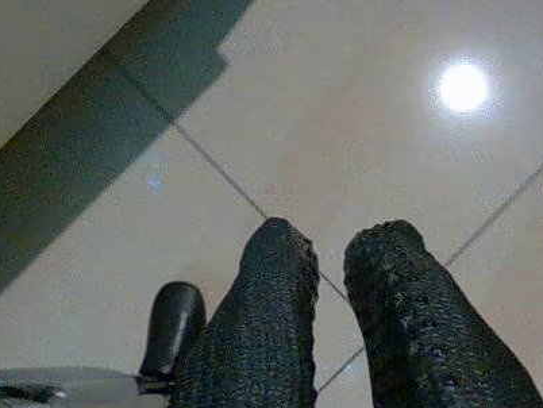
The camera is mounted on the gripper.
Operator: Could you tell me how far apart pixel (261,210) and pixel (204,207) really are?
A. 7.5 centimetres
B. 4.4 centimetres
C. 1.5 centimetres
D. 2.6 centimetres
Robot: A.
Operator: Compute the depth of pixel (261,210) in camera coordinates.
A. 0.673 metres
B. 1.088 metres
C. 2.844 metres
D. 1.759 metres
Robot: A.
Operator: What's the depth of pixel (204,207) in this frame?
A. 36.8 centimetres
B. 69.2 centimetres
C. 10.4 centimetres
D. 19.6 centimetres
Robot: B.
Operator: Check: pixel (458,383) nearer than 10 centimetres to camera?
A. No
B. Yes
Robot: B.
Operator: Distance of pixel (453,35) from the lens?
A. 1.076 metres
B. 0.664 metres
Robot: B.
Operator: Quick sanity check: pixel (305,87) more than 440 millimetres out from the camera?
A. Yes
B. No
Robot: A.
